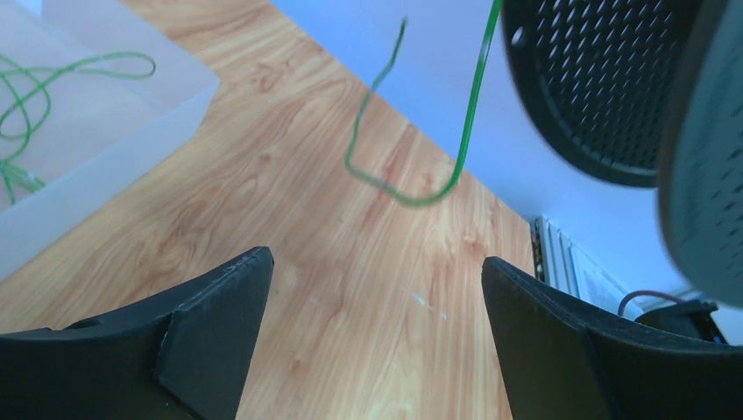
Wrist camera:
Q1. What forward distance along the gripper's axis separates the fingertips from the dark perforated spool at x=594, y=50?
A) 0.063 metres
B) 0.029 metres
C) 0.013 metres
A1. B)

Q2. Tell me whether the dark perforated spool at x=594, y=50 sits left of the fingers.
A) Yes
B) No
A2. B)

